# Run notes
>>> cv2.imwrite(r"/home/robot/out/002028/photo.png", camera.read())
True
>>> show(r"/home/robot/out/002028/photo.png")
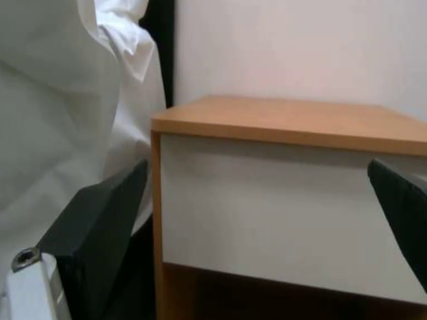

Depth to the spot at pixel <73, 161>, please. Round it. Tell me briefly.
Looks like 9 inches.

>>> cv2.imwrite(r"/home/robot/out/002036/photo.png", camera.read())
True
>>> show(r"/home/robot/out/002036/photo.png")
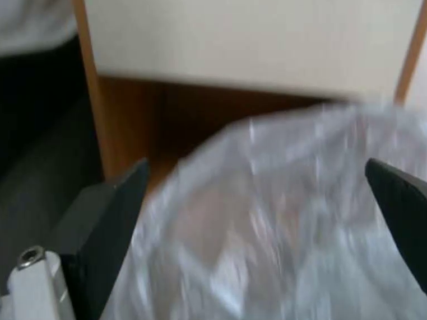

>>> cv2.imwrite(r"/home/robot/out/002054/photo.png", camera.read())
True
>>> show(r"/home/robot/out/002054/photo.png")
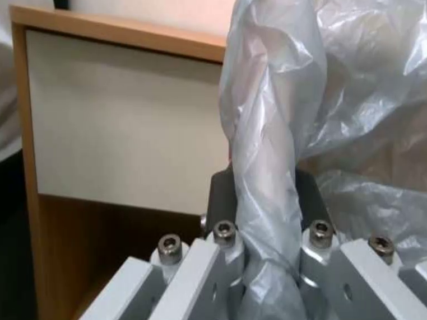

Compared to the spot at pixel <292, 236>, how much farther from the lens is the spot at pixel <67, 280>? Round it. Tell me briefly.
Roughly 13 inches.

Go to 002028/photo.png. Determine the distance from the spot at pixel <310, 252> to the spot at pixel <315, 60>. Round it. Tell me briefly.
~15 inches

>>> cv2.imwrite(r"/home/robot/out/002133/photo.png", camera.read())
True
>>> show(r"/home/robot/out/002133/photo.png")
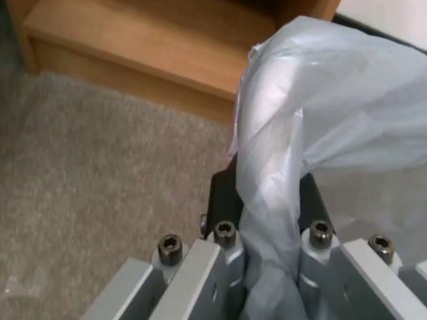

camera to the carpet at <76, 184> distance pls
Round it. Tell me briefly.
Around 15 inches.

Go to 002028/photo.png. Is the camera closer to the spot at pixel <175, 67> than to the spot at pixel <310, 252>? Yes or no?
no

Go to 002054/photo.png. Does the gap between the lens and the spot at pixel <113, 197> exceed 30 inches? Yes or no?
no

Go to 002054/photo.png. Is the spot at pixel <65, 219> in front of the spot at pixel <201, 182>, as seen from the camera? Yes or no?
no

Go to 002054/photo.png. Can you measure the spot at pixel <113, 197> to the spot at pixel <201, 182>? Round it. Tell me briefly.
Around 4 inches.

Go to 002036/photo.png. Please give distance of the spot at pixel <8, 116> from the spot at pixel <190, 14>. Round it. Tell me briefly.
Looks like 9 inches.

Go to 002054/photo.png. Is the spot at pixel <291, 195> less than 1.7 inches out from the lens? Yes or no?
no

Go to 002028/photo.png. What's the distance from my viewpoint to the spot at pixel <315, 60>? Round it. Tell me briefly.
24 inches or so.

